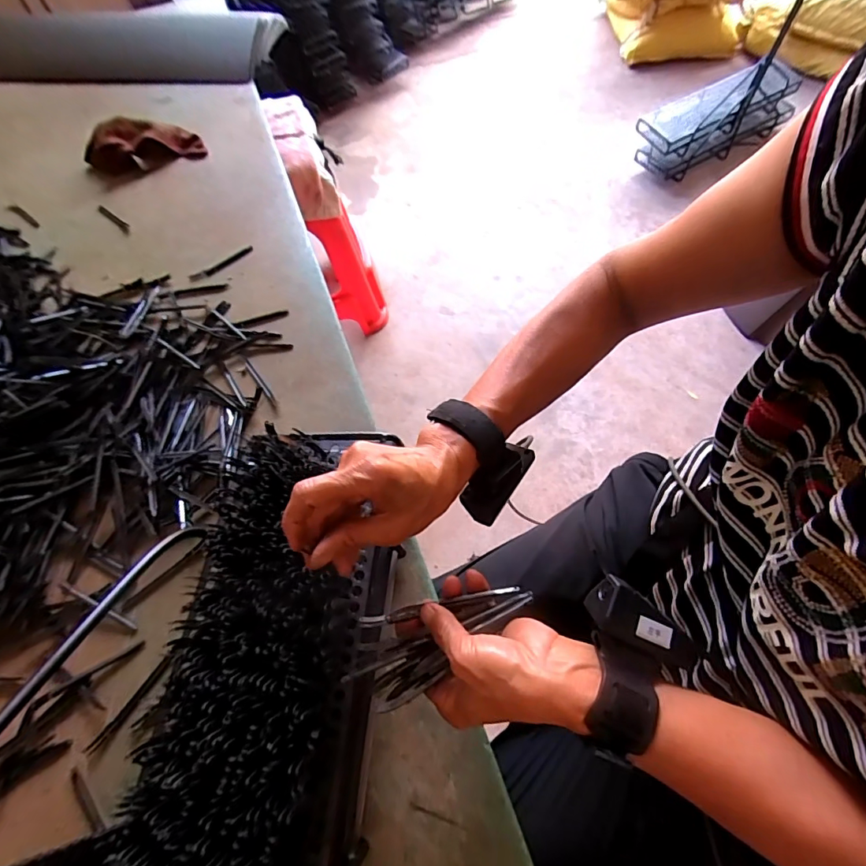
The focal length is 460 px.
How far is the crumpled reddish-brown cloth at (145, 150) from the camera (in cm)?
74.9
